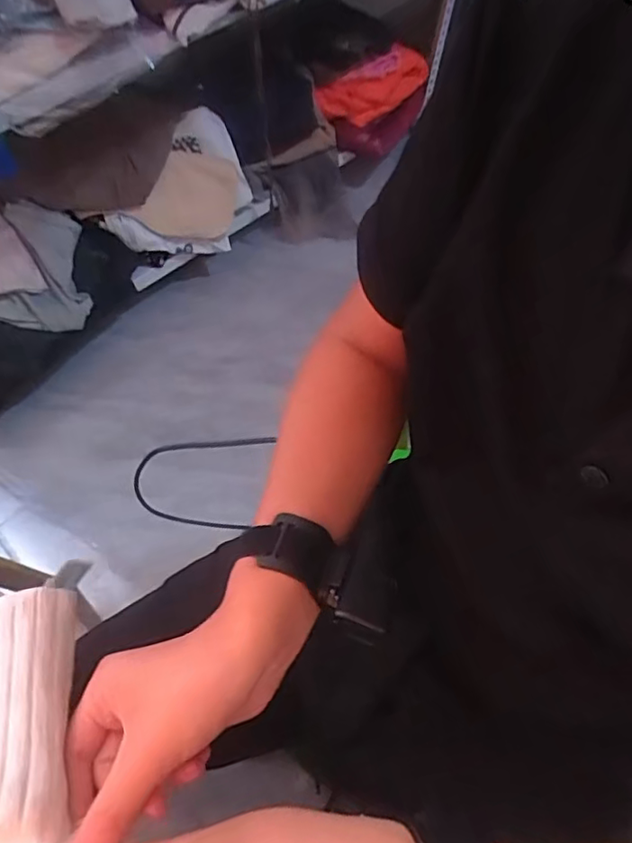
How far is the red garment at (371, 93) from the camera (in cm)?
151.3
